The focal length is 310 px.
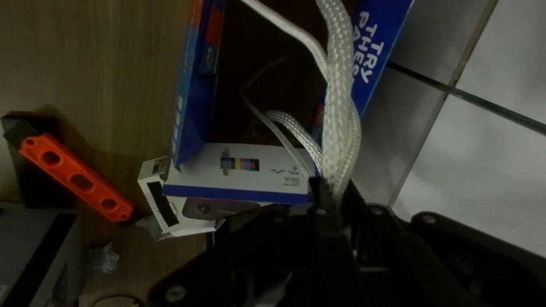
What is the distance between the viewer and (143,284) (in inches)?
25.26

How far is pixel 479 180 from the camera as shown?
0.255 m

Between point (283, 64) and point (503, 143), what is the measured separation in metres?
0.324

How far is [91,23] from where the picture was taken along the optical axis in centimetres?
41.3

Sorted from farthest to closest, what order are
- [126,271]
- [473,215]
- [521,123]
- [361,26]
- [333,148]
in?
[126,271] → [361,26] → [473,215] → [521,123] → [333,148]

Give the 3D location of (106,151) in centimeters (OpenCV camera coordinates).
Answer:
(-26.8, -0.6, 49.9)

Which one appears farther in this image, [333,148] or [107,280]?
[107,280]

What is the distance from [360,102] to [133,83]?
33.8cm

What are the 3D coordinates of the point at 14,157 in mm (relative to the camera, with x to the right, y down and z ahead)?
(-386, 3, 465)

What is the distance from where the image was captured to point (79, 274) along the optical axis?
0.569m

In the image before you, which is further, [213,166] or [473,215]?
[213,166]

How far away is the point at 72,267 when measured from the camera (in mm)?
525

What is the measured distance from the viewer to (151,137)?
0.502 metres

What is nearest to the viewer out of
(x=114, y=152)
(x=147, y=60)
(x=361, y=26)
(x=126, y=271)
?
(x=361, y=26)

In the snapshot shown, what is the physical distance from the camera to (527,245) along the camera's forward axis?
0.216 m

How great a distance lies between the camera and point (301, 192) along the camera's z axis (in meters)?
0.326

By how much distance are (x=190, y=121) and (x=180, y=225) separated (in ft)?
0.967

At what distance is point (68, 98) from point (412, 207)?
47.8 cm

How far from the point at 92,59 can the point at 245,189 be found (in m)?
0.304

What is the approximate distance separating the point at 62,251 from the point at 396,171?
482mm

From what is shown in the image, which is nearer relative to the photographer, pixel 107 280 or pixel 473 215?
pixel 473 215

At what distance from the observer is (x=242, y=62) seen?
1.554 ft

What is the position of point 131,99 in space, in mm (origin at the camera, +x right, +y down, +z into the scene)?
(-214, -83, 470)
